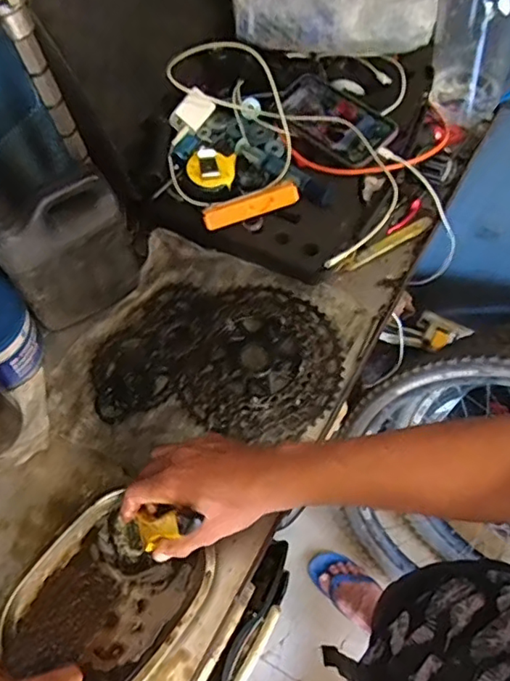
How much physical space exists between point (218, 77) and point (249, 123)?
7.5cm

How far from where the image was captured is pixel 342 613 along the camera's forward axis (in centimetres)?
124.4

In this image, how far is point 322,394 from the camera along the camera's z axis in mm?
627

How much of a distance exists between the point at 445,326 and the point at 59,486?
36.64 inches

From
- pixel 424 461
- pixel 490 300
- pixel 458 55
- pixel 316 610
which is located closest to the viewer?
pixel 424 461

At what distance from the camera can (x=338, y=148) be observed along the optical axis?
0.692 m

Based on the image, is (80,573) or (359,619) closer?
(80,573)

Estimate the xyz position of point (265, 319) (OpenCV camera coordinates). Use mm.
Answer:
(12, -25, 674)

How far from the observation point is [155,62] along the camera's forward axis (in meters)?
0.696

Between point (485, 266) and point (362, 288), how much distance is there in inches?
18.53

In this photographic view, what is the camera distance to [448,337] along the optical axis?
4.114 feet

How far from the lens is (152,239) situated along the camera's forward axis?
70.5 cm

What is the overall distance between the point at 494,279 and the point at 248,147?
601 millimetres

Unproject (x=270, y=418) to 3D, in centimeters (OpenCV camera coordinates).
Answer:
(1.7, 8.6, 61.5)

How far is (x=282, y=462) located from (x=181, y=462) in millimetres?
85

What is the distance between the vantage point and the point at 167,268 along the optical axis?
715 millimetres

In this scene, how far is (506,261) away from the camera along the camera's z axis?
102.7 centimetres

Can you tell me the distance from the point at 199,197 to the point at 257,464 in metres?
0.362

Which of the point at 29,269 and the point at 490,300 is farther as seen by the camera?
the point at 490,300

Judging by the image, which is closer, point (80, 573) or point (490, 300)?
point (80, 573)

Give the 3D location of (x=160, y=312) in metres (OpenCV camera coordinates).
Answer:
(-0.113, -0.033, 0.675)

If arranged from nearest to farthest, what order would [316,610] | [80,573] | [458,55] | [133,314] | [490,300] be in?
[80,573] < [133,314] < [458,55] < [490,300] < [316,610]

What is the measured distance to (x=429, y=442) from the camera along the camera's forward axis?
0.426 metres
